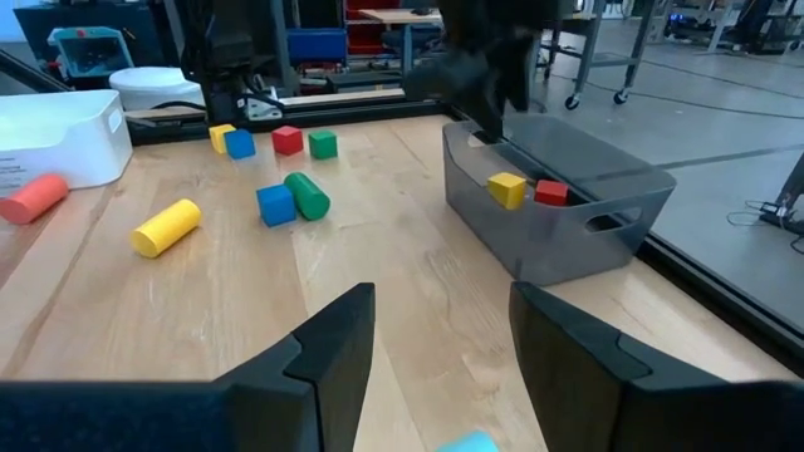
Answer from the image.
Q1. To slide the yellow cube at (506, 183) horizontally in the image until it touches the blue cube at (274, 196), which way does the yellow cube at (506, 183) move, left or right?
A: left
B: right
A1. A

Q2. Suppose the yellow cube at (506, 183) and the green cylinder at (310, 200) trade spots. Would the yellow cube at (506, 183) then be the one farther right in the image?
A: yes
B: no
A2. B

